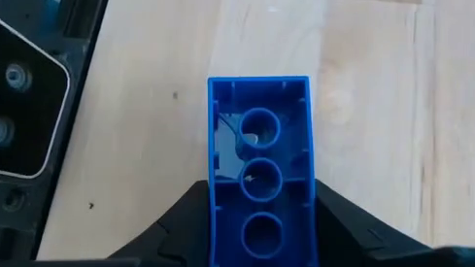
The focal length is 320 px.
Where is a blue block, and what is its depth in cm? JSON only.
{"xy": [260, 183], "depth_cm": 9.3}
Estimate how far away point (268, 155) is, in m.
0.095
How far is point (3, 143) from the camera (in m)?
0.087
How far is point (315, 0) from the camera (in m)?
0.120
